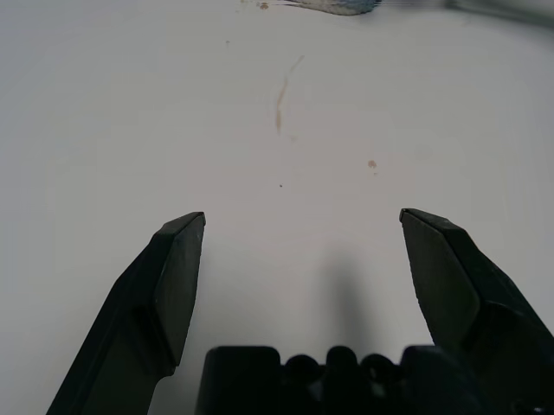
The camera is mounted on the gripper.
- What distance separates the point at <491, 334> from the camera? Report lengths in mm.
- In camera coordinates, the point at <491, 334> has a depth of 78 mm.
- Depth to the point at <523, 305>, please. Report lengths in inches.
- The point at <523, 305> lies at roughly 2.9 in from the camera.
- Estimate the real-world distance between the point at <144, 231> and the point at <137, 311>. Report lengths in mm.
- Measured in 3D, the distance from the point at <144, 231> to the point at <137, 311> is 124 mm.
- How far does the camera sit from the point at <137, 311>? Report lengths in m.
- Relative to the camera, the point at <137, 311> sits at a depth of 0.081 m.
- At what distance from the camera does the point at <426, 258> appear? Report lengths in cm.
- Seen from the camera, the point at <426, 258> lies at a depth of 10.5 cm.
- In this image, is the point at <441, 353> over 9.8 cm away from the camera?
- No
